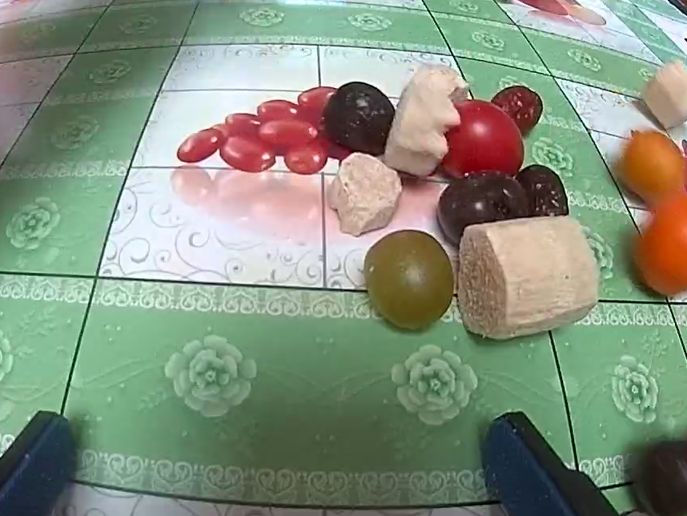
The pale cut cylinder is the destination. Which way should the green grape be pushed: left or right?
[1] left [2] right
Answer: [2]
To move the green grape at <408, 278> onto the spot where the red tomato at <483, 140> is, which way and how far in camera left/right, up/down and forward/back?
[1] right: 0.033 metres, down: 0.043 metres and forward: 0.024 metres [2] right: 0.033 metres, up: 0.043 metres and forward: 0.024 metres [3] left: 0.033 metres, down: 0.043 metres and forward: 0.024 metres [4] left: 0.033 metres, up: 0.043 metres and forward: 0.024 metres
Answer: [2]
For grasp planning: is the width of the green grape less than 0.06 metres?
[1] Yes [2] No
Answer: [1]
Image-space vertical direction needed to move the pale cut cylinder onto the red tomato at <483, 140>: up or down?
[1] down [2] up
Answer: [2]
